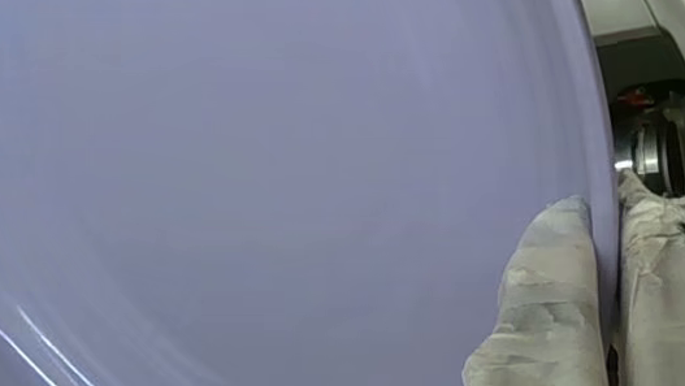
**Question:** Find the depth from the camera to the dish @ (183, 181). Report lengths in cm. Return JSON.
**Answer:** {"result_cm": 19.6}

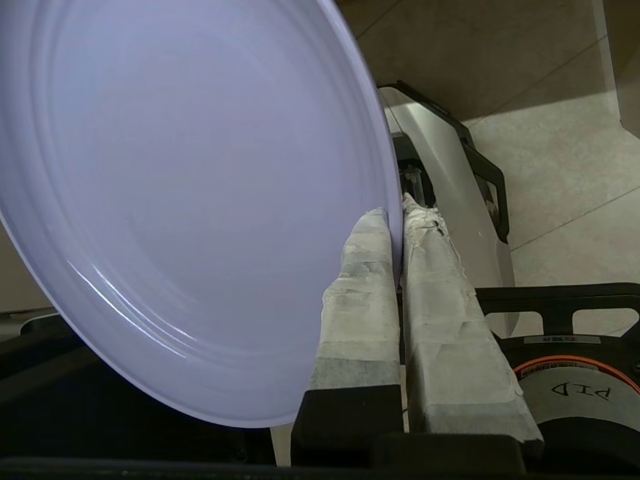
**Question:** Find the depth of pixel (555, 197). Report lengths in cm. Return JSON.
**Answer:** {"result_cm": 100.7}

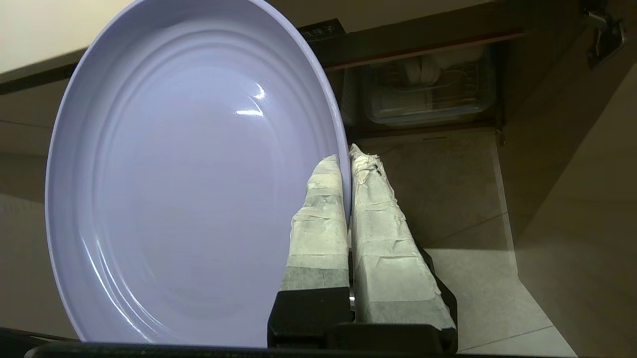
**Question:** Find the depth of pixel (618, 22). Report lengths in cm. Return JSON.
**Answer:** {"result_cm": 24.9}

